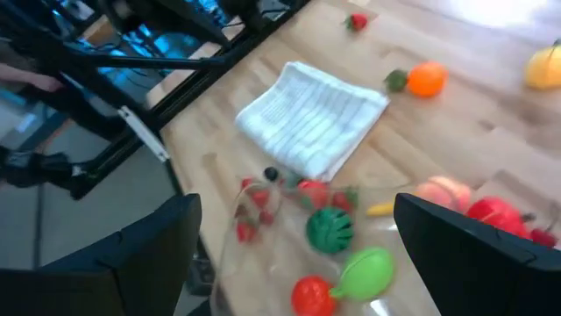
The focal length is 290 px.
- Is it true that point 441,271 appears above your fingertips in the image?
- no
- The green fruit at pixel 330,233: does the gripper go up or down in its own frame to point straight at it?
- down
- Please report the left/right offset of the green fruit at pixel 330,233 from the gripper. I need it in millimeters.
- right: 52 mm
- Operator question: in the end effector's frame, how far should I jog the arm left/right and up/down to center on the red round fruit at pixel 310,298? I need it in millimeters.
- right: 27 mm, then down: 223 mm
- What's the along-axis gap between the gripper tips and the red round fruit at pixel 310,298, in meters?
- 0.164 m
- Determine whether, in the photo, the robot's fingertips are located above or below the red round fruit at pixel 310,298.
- above
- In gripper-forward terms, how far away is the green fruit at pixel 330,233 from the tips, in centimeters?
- 20.3 cm
